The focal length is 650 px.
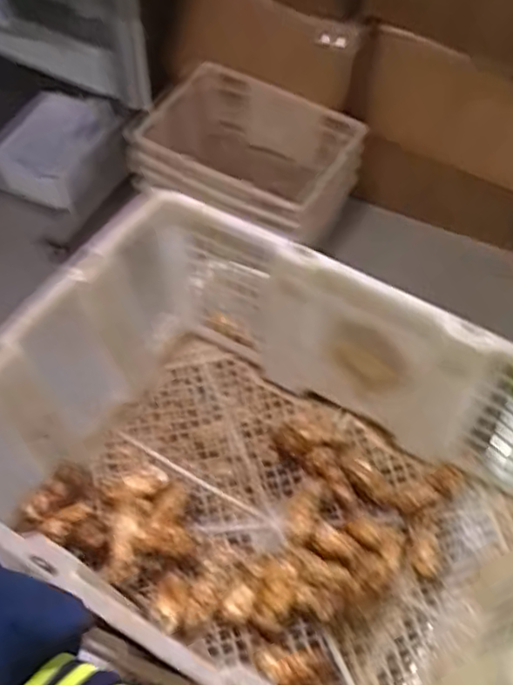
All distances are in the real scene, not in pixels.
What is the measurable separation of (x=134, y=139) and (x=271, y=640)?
1.613m

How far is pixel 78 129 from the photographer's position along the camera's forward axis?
7.578 ft

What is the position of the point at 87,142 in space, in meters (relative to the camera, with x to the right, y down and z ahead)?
(-0.547, -0.619, 2.351)

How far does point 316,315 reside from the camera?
2.080 ft

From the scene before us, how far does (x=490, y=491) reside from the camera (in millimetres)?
629

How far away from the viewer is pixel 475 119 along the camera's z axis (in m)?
1.908

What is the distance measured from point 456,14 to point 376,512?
151.3cm

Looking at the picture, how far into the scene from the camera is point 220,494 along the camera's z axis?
0.645m

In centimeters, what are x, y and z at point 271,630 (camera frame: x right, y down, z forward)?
(1.3, 25.0, 52.6)

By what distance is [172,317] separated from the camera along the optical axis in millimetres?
779

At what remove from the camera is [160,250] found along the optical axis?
2.191 ft

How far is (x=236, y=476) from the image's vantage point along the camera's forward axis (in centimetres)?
66.3

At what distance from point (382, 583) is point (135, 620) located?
233mm

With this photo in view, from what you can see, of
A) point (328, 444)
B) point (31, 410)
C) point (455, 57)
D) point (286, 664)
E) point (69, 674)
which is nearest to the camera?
point (69, 674)

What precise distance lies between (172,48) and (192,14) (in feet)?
0.422

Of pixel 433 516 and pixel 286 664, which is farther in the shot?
pixel 433 516

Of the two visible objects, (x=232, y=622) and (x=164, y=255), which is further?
(x=164, y=255)

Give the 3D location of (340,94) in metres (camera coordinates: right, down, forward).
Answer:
(0.259, -0.709, 2.153)

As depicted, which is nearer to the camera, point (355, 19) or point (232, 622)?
point (232, 622)

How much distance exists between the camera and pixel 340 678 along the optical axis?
514mm

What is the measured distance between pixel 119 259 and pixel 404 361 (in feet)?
0.948

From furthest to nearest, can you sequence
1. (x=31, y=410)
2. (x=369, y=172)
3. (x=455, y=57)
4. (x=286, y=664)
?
(x=369, y=172)
(x=455, y=57)
(x=31, y=410)
(x=286, y=664)

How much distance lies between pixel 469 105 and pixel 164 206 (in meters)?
1.514
